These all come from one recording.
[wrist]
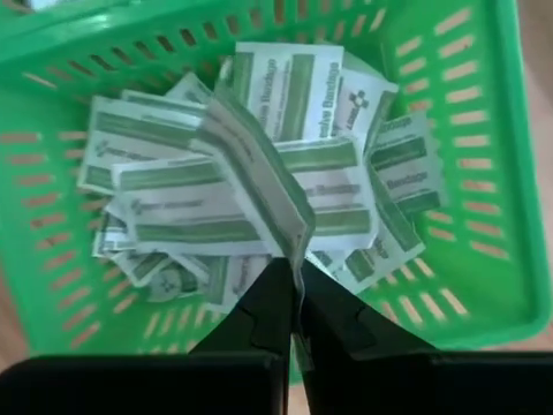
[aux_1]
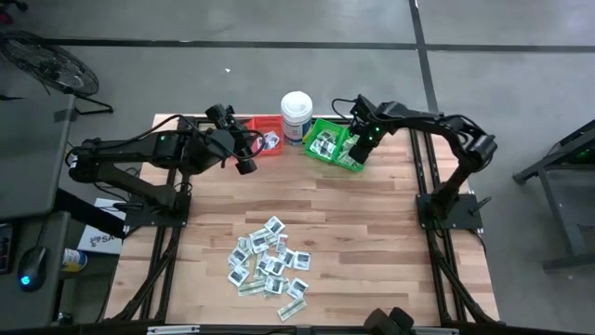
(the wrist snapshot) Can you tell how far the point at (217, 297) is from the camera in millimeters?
126 mm from the camera.
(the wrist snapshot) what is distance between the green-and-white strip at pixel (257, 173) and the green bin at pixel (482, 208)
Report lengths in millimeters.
The distance is about 70 mm.
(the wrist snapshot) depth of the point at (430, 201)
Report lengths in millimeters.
I'd estimate 135 mm.
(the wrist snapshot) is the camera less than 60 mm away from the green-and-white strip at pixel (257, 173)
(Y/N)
N
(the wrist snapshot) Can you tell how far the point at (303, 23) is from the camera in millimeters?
Its depth is about 117 mm.
